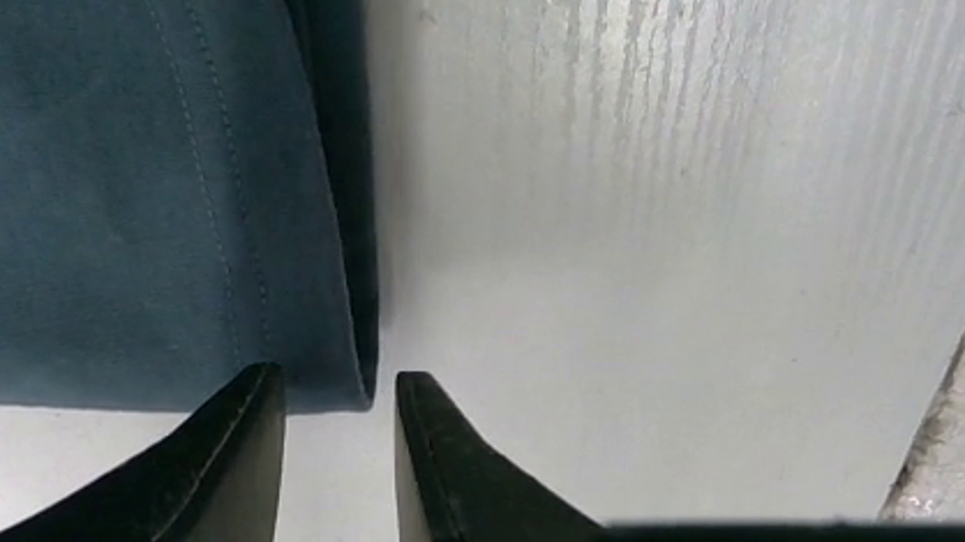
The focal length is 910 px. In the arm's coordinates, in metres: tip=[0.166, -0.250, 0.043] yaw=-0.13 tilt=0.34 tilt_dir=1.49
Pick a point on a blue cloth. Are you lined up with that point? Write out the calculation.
Blue cloth: at (3, 61)
Spot straight below the gripper: (343, 328)
Offset right in the picture ≈ -0.052 m
Offset up in the picture ≈ 0.050 m
Picture right, in the arm's axes = (cos(yaw), sin(yaw)) = (cos(-0.13), sin(-0.13)) = (0.992, -0.130)
Picture up, in the arm's axes = (-sin(yaw), cos(yaw)) = (0.130, 0.992)
Move = offset right * picture right + offset up * picture up = -0.052 * (0.992, -0.130) + 0.050 * (0.130, 0.992) = (-0.045, 0.056) m
New position = tip + move = (0.166, -0.250) + (-0.045, 0.056) = (0.121, -0.194) m
Distance to move = sqrt((-0.045)^2 + 0.056^2) = 0.072 m
Lined up (within 0.02 m)? 0.072 >= 0.02, so no
